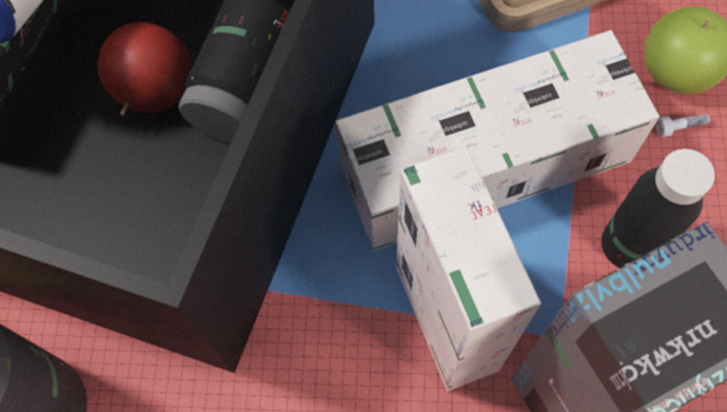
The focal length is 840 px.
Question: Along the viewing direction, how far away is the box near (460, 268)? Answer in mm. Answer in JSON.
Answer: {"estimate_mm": 421}

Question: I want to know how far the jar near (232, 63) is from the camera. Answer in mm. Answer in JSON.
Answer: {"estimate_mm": 595}

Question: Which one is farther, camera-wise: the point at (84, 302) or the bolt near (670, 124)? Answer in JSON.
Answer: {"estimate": "bolt near (670, 124)"}

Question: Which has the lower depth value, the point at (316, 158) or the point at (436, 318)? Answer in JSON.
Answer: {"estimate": "point at (436, 318)"}

